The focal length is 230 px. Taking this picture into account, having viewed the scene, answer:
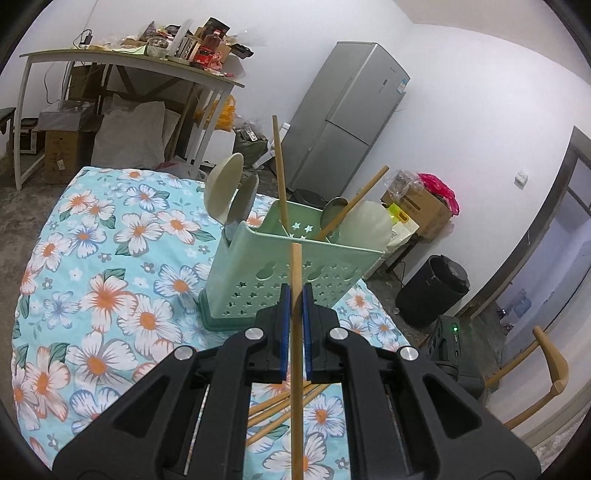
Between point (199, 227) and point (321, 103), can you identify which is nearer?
point (199, 227)

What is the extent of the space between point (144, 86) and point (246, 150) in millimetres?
1097

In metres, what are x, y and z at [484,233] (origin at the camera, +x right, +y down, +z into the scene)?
(1.378, -0.011, 1.249)

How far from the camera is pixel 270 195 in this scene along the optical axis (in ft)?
6.088

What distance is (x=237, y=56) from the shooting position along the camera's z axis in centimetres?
153.2

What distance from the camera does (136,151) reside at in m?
1.053

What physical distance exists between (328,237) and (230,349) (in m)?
0.223

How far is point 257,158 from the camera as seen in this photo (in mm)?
2093

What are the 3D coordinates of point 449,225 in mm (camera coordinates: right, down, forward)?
(1191, -75, 1483)

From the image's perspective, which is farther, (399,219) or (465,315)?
(465,315)

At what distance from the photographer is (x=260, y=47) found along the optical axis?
5.059 ft

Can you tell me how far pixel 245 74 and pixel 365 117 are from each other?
3.874 feet

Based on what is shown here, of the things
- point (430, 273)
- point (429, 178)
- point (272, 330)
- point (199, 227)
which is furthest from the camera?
point (429, 178)

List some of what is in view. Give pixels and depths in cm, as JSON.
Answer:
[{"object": "table", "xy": [111, 259], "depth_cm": 19.5}, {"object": "caddy", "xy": [259, 281], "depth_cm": 20.1}, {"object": "single chopstick", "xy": [296, 273], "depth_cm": 12.2}]

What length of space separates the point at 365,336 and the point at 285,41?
2.359 meters

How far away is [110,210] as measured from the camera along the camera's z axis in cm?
24.1

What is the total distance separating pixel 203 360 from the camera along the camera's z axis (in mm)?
67

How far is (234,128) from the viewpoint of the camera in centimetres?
179.0
